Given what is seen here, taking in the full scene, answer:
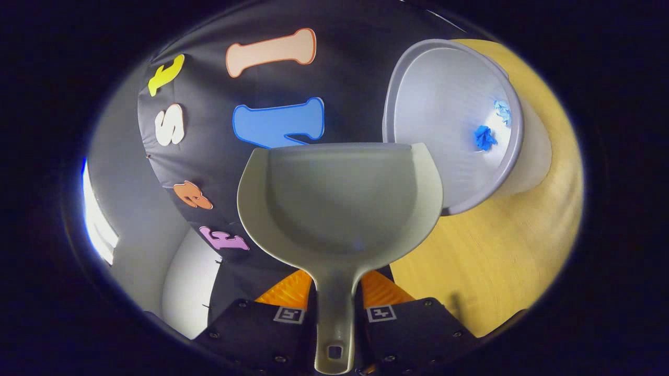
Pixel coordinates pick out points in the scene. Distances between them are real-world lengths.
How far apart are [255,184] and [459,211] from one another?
0.22 metres

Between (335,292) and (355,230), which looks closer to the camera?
(335,292)

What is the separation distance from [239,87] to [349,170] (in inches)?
21.09

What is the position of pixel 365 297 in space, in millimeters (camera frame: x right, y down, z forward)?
(18, 74, 83)

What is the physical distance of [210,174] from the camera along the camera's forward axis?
586mm

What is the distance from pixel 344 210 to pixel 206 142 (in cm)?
66.8

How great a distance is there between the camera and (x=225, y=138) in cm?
49.7

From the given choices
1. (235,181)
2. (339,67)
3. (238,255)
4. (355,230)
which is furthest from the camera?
(238,255)

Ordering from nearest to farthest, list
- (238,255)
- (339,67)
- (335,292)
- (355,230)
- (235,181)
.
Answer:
(335,292)
(355,230)
(339,67)
(235,181)
(238,255)

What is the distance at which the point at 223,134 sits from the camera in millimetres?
485

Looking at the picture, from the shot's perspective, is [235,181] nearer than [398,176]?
No

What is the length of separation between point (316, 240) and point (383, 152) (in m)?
0.13

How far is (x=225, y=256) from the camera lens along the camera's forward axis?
3.305 ft

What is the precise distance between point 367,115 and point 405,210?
1.499 ft

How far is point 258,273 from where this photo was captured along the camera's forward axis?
39.46 inches

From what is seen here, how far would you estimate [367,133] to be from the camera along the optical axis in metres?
0.53

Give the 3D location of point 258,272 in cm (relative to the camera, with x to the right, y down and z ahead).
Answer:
(-56.2, 66.8, 100.2)

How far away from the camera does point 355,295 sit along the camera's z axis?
8.8 cm

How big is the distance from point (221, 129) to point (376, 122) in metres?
0.56

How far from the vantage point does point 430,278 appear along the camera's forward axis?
44.2 cm

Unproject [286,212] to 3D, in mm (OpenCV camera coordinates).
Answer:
(-50, 24, 166)

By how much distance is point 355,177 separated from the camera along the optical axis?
171 mm

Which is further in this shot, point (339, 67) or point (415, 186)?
point (339, 67)
